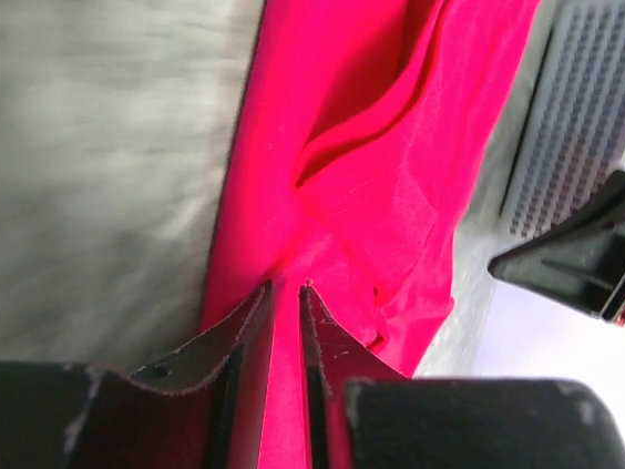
Input: Which object lies further away from the lens, the spot at [598, 352] or the spot at [110, 6]? Answer in JSON.
Output: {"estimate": "spot at [598, 352]"}
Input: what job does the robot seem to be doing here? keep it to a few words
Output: handling or folding a piece of fabric
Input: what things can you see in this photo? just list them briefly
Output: red fabric, grey surface, black gripper jaws, another black gripper-like part, grey perforated or ridged panel
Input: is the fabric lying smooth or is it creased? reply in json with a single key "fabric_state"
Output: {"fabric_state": "creased"}
Input: Camera distance of the red cloth located at [391, 162]? I need it in mm. Answer in JSON.
Output: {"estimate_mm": 174}
